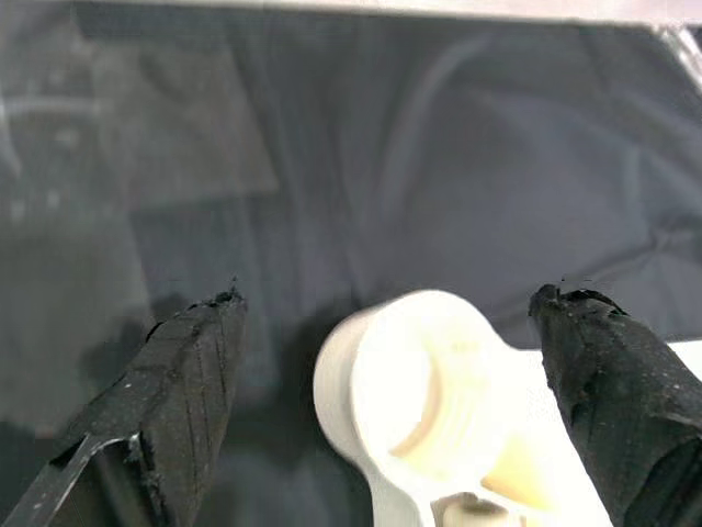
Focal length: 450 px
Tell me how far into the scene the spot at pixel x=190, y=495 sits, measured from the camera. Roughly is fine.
Approximately 71 mm
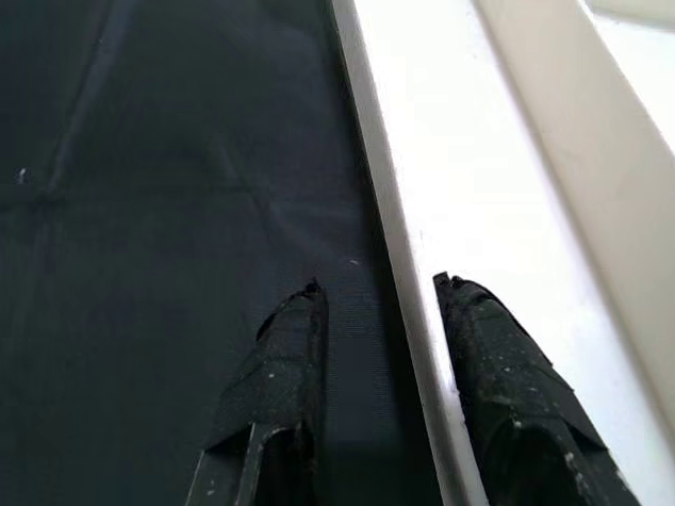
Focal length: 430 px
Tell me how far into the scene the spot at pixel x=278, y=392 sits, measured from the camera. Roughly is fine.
Approximately 66 mm
